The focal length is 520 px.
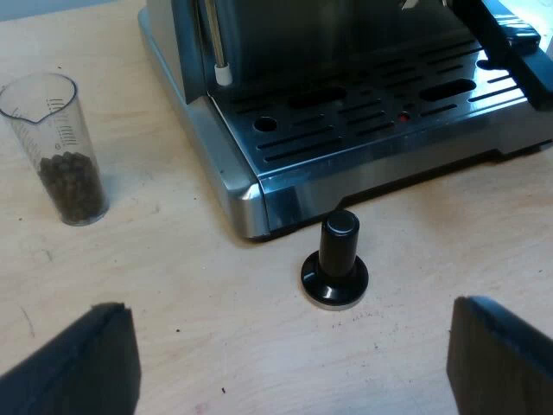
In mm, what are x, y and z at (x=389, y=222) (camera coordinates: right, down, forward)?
(87, 2, 432)

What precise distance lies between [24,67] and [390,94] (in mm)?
393

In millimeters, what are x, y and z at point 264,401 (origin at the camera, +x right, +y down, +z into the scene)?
(-12, 115, 334)

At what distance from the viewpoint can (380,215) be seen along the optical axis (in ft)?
1.43

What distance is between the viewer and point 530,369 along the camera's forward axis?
0.09m

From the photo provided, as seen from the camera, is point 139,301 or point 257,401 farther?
point 139,301

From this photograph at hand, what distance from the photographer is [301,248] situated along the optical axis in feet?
1.36

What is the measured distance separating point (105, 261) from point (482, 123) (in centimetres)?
32.2

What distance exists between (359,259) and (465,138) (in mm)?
141

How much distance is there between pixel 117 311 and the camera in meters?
0.11

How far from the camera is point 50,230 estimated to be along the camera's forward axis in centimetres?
42.4

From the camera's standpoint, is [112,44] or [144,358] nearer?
[144,358]

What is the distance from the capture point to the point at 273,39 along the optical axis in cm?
44.1

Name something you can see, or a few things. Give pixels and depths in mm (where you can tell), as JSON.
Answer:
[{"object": "thin steam wand", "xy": [216, 43], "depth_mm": 397}, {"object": "steel espresso machine", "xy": [285, 130], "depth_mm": 421}, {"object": "clear measuring glass", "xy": [59, 151]}, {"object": "black knob", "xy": [335, 261], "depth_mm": 352}]

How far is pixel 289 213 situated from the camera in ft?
1.31

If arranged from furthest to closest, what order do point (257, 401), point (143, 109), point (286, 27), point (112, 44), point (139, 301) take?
point (112, 44) → point (143, 109) → point (286, 27) → point (139, 301) → point (257, 401)

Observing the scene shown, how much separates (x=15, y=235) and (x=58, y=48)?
0.27 metres

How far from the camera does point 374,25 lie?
1.556ft
